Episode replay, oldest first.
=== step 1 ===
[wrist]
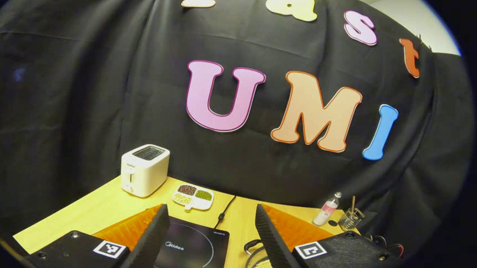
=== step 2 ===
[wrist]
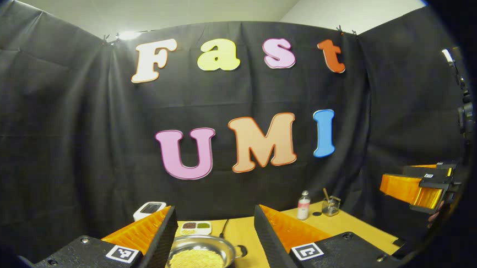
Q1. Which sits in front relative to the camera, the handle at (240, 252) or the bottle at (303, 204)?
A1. Comparing the handle at (240, 252) with the bottle at (303, 204), the nearer to the camera is the handle.

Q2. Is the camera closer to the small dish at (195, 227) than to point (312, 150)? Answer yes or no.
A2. Yes.

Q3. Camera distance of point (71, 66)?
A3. From the lens, point (71, 66) is about 22.0 inches away.

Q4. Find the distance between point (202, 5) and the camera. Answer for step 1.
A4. The distance between the lens and point (202, 5) is 23.7 inches.

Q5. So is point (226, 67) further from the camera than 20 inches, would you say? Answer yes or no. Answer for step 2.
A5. Yes.

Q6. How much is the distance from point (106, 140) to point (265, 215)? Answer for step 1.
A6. Taking depth into account, point (106, 140) and point (265, 215) are 32.0 inches apart.

